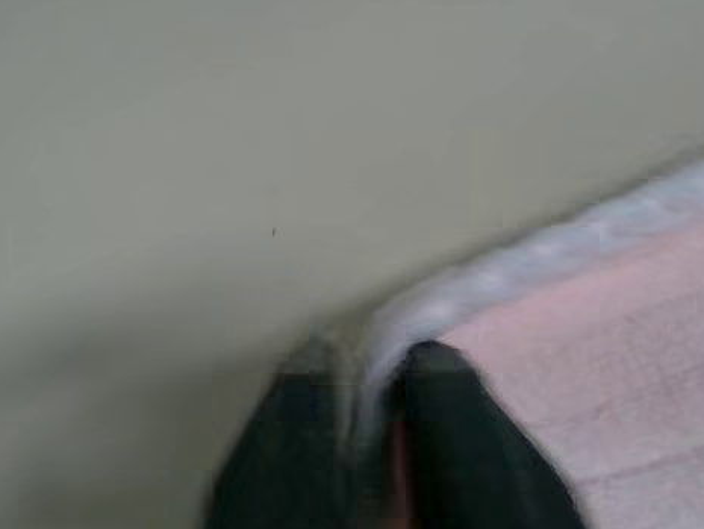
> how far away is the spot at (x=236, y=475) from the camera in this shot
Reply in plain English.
Roughly 6.5 cm.
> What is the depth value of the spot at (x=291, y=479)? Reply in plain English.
The depth is 6.2 cm.
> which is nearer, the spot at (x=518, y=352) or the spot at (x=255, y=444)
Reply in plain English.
Closer: the spot at (x=255, y=444)
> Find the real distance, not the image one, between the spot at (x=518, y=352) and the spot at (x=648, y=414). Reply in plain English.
~2.5 cm
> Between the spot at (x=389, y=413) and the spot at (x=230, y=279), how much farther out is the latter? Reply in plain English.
Roughly 6.3 cm farther from the camera.
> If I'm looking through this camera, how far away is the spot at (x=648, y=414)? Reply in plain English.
About 10.7 cm from the camera.
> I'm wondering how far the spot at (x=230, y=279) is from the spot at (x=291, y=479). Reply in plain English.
I get 8.9 cm.
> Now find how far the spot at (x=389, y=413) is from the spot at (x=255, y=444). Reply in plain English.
That's roughly 2.2 cm.
